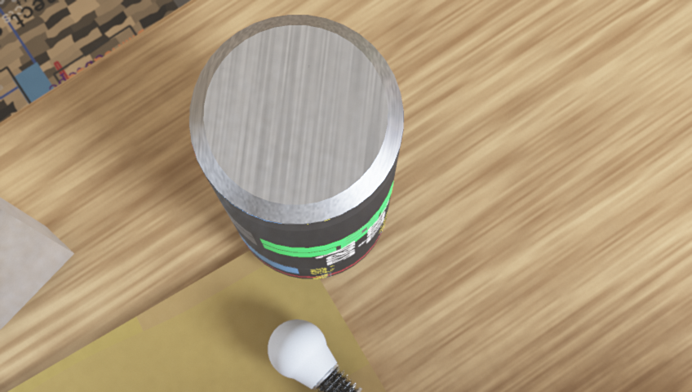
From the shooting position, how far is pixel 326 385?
16.56 inches

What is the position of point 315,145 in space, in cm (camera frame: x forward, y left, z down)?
(31.2, 0.7, -1.2)

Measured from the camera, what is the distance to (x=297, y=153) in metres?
0.311

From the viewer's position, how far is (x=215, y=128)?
0.312m

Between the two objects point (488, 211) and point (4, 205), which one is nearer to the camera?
point (4, 205)

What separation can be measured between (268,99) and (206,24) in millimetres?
154

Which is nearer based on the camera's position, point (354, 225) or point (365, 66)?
point (365, 66)

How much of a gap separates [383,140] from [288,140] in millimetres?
23

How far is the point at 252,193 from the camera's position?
310 millimetres

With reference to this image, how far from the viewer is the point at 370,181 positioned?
31.2cm

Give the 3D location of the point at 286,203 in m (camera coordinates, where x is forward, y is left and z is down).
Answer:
(0.309, 0.014, 0.002)

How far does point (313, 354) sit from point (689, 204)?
0.142 m

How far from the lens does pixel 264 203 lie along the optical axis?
1.017ft

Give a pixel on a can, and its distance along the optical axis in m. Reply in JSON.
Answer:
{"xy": [299, 141], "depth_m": 0.312}

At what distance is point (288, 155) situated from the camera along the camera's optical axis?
12.26 inches

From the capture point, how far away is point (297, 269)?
0.408 metres

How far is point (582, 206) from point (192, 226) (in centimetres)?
13.6
